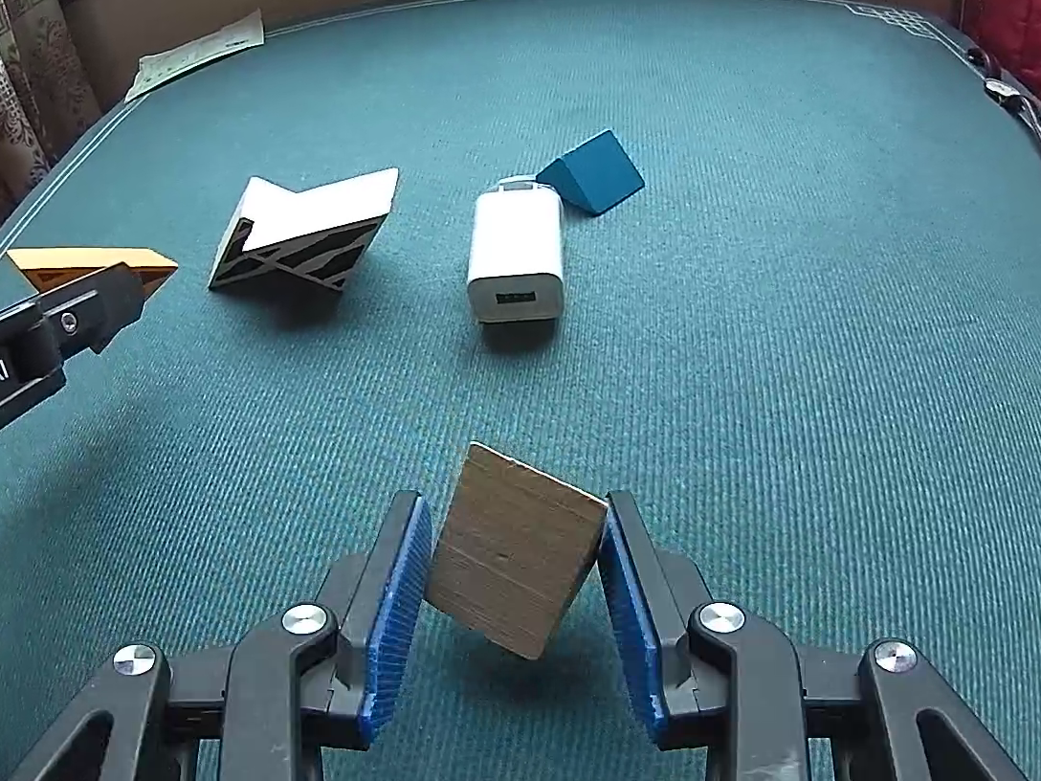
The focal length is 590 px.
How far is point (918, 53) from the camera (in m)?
0.32
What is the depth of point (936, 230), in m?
0.20
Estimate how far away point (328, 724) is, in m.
0.06
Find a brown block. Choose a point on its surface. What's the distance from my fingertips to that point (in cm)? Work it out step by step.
Where the fingertips would meet: at (524, 517), depth ≈ 12.9 cm
Brown block: at (517, 542), depth ≈ 10.8 cm
Ahead = object depth − fingertip depth = 10.8 − 12.9 = -2.1 cm
Right of the fingertips ≈ -0.2 cm
Down from the fingertips ≈ -0.1 cm
Distance = √(ahead² + right² + down²) = √((-2.1)² + (-0.2)² + (-0.1)²) = 2.1 cm
